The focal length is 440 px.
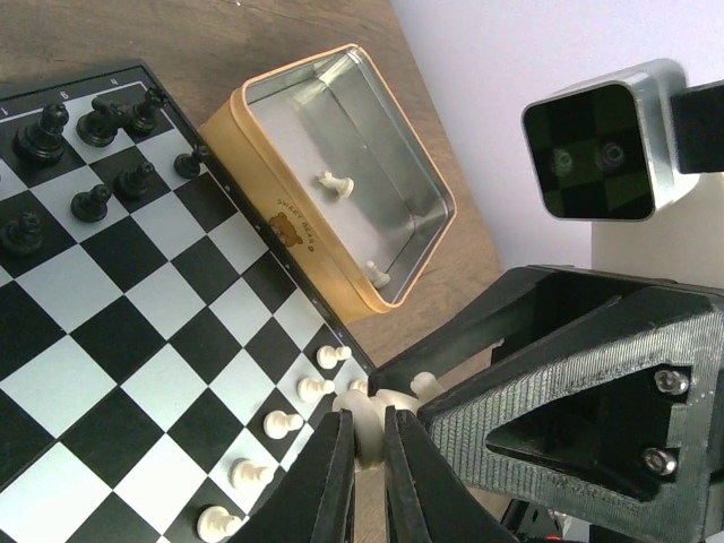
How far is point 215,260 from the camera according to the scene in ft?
0.874

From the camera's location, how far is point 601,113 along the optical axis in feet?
0.423

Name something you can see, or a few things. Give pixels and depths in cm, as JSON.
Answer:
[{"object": "orange-tan tray", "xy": [296, 231], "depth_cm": 30.4}]

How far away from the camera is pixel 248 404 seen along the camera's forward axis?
253 millimetres

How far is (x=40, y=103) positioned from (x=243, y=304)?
0.480 feet

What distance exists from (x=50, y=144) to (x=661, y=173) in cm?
24.9

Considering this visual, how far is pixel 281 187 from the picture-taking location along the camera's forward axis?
0.943 ft

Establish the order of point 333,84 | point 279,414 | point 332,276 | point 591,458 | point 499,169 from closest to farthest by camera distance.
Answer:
1. point 591,458
2. point 279,414
3. point 332,276
4. point 333,84
5. point 499,169

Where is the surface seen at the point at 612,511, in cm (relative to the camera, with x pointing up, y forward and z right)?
(-5.9, 10.9, 6.1)

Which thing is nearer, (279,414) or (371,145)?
(279,414)

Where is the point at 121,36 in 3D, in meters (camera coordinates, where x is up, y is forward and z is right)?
(0.155, 0.285, -0.159)

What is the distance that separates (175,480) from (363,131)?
0.346 metres

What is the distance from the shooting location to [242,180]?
29.6 cm

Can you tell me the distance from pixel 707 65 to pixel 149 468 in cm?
65.2

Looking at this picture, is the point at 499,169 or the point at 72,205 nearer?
the point at 72,205

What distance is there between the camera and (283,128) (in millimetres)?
365

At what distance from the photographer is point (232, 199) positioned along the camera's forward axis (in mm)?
290

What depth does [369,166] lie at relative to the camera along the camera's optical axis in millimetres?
442
